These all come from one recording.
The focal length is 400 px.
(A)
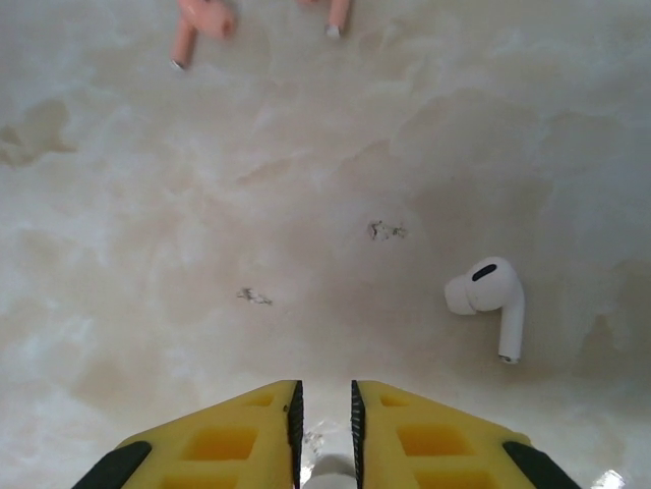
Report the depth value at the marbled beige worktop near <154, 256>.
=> I'd say 16.1 cm.
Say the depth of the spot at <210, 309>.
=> The spot at <210, 309> sits about 15.4 cm away.
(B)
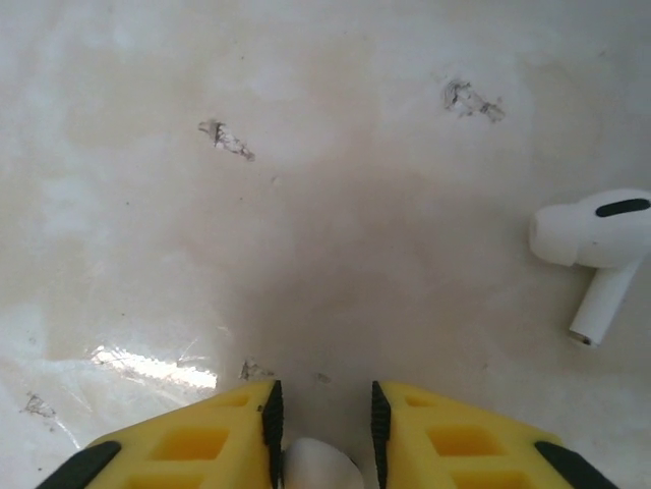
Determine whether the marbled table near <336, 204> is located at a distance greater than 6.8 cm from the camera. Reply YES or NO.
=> YES
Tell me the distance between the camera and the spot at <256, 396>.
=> The depth is 8.0 cm.
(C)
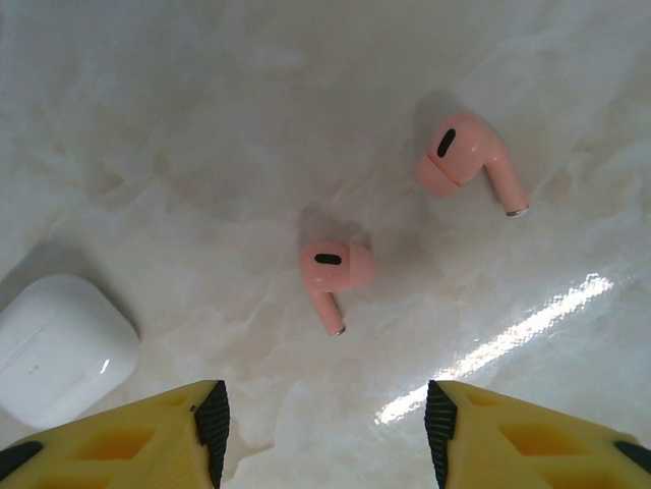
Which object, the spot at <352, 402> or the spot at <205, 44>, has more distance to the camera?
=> Farther: the spot at <352, 402>
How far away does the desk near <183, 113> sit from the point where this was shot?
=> 11.9 cm from the camera.
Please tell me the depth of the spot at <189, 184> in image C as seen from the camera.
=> Estimated at 12.6 cm.
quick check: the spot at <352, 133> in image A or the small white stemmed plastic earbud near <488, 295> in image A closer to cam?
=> The small white stemmed plastic earbud near <488, 295> in image A is nearer the lens.
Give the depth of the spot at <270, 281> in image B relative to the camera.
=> 9.2 cm, roughly.
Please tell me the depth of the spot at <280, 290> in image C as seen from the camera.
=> Depth: 13.2 cm.
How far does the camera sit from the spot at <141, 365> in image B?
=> The spot at <141, 365> in image B sits about 9.6 cm away.
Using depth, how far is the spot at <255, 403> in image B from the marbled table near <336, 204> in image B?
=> ~4.5 cm
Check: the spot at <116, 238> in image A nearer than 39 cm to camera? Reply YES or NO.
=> YES
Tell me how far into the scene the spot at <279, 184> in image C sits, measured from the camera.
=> 12.1 cm, roughly.
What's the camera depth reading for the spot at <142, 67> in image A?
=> 16.7 cm from the camera.
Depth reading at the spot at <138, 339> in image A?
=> 16.1 cm from the camera.
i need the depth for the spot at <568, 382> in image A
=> About 12.2 cm from the camera.
